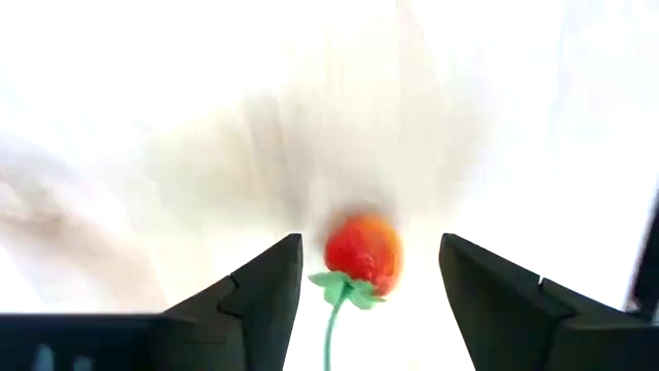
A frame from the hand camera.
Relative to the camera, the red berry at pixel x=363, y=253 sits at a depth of 4 inches.
